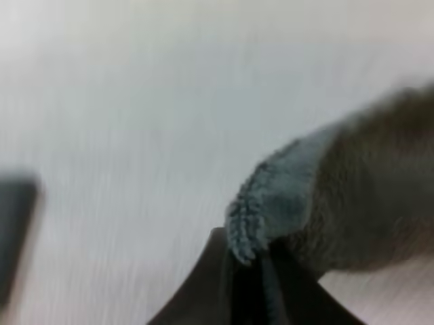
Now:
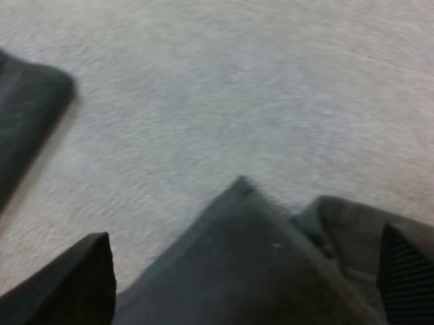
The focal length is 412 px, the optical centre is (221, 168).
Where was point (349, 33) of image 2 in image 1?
[252, 63]
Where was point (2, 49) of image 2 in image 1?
out of view
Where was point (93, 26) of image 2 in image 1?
[42, 121]
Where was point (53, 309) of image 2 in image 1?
on the gripper
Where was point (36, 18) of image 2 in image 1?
out of view
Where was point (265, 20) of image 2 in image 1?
[181, 72]
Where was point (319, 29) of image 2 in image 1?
[227, 67]
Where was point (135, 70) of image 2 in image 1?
[86, 149]
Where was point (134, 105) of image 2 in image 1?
[93, 180]
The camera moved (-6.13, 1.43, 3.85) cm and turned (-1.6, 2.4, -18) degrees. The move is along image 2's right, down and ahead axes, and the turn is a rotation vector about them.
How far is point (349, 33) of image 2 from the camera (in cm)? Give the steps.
Match in image 1: (252, 63)
Lens distortion: small
With the camera's turn undone = (252, 63) rotated by (1.6, -2.4, 18) degrees = (268, 63)
Disparity in x = 268 - 349 = -81 px
Pixels from centre = 268 - 221 = 47 px
Depth = (focal length * move right - pixels from centre * move ahead) / disparity = (412 * (-6.13) - 47 * 3.85) / (-81) = (-2525.56 - 180.95) / (-81) = -2706.51 / (-81) = 33.4 cm
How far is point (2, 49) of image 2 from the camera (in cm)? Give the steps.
Match in image 1: out of view, so can't triangulate
Estimated depth ≈ 41.6 cm
